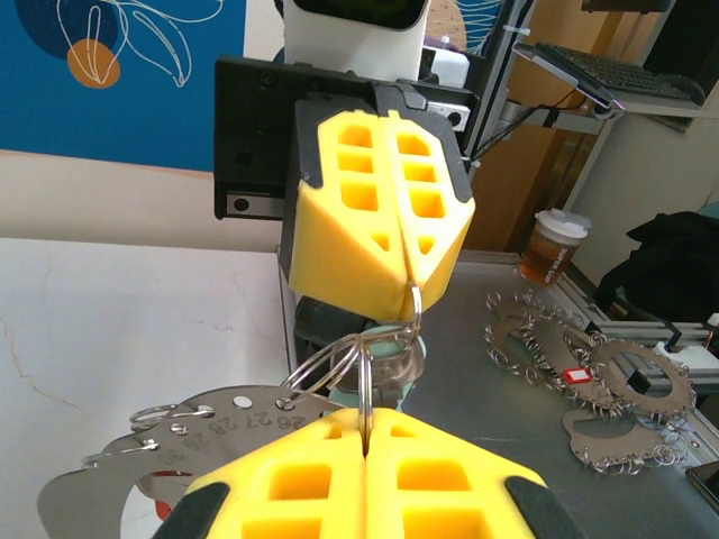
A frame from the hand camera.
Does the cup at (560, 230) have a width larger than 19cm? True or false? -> false
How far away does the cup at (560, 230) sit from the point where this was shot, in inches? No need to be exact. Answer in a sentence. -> The cup at (560, 230) has a depth from the camera of 31in.
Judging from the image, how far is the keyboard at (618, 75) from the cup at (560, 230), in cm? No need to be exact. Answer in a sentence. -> Measured point to point, the keyboard at (618, 75) and the cup at (560, 230) are 26cm apart.
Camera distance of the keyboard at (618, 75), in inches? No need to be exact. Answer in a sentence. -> The distance from the camera to the keyboard at (618, 75) is 25in.
